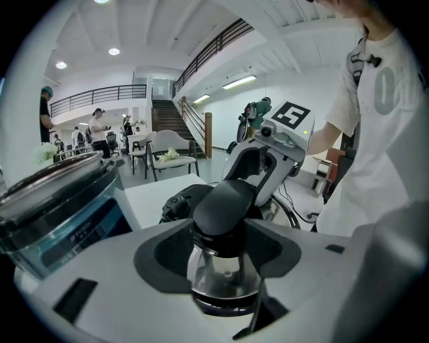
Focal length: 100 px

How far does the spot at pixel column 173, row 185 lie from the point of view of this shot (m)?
0.47
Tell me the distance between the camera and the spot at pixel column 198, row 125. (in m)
3.19
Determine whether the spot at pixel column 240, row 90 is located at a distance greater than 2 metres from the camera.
Yes
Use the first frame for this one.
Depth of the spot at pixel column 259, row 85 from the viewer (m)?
2.34
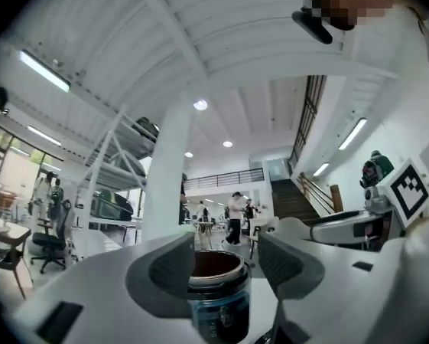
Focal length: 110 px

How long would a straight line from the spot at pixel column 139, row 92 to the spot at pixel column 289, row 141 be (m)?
7.25
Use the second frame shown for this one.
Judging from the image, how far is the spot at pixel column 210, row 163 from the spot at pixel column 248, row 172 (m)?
2.57
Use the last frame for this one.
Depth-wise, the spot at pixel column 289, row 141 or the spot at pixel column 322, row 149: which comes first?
spot at pixel column 322, row 149
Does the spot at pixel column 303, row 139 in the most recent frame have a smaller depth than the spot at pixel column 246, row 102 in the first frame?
No
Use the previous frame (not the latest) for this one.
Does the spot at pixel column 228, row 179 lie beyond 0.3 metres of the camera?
No
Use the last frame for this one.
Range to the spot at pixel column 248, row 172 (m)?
6.73
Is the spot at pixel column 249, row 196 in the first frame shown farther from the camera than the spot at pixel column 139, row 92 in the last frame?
No
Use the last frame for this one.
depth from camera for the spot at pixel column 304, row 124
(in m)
2.93
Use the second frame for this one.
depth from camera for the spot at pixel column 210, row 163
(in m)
7.69
